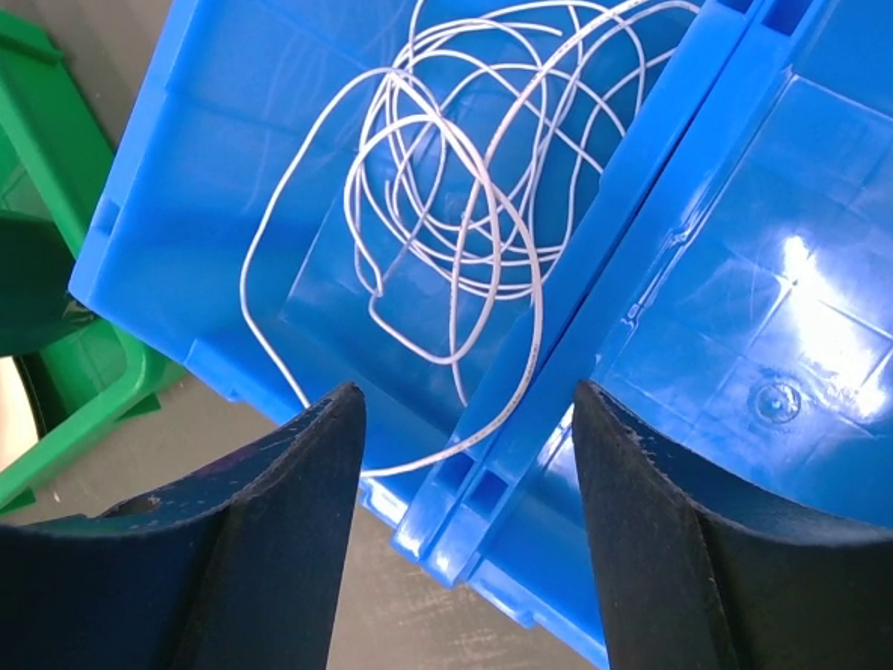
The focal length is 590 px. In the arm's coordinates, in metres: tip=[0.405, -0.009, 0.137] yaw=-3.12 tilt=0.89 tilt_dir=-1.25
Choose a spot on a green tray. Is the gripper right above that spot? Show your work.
Green tray: at (98, 376)
Where the gripper would land: (477, 388)
Gap right in the image ≈ -0.277 m
Gap up in the image ≈ -0.026 m (measured in the arm's xy plane; from this camera angle, the point appears above the landing spot)
Image right, in the arm's axes = (cos(yaw), sin(yaw)) = (cos(-3.12), sin(-3.12)) = (-1.000, -0.022)
Image up, in the arm's axes = (-sin(yaw), cos(yaw)) = (0.022, -1.000)
Move = gap right × image right + gap up × image up = -0.277 × (-1.000, -0.022) + (-0.026) × (0.022, -1.000) = (0.276, 0.032) m
Target = tip + move = (0.405, -0.009) + (0.276, 0.032) = (0.681, 0.023) m
Length of the move = √(0.276² + 0.032²) = 0.278 m
Lined up (within 0.02 m)? 0.278 ≥ 0.02, so no
